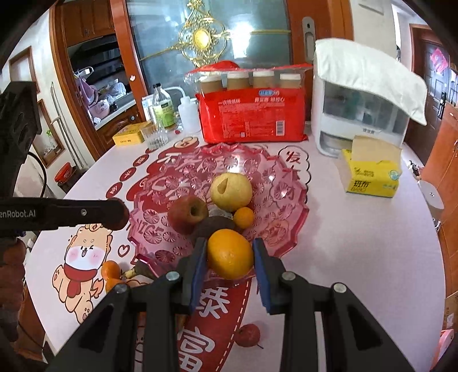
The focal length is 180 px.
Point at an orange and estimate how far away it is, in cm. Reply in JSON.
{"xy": [230, 253], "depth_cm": 10.3}
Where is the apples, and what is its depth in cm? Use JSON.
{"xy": [187, 215], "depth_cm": 25.0}
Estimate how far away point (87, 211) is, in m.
0.099
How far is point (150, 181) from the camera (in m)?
0.297
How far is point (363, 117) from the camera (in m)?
0.275
